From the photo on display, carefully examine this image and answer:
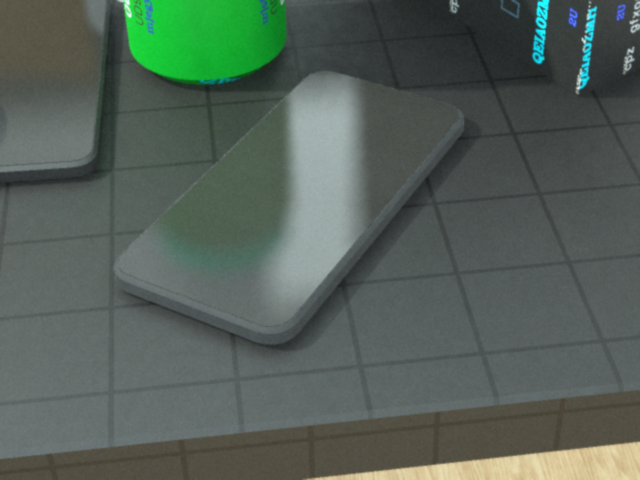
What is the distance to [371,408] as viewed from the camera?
40.0 cm

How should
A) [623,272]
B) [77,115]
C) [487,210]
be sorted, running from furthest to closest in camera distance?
[77,115] > [487,210] > [623,272]

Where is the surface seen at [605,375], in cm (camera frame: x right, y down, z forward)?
(9.3, 4.4, 40.9)

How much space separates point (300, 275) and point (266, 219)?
34 millimetres

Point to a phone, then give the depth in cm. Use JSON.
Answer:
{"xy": [290, 207], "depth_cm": 46.8}

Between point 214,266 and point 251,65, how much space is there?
5.25 inches

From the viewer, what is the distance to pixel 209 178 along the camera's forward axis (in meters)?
0.483

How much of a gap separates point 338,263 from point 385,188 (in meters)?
0.047

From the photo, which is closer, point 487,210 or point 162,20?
point 487,210

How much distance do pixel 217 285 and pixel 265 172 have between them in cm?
6.7

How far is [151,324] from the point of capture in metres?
0.433

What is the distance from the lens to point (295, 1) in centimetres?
60.6

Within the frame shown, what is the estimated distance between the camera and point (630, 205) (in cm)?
47.8

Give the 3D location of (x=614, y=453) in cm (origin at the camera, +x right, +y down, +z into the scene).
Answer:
(31.7, 23.0, 134.8)

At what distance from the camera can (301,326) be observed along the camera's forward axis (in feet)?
1.398

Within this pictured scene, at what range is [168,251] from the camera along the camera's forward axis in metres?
0.450

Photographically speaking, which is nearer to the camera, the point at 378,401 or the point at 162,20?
the point at 378,401

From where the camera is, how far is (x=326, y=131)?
50.6 centimetres
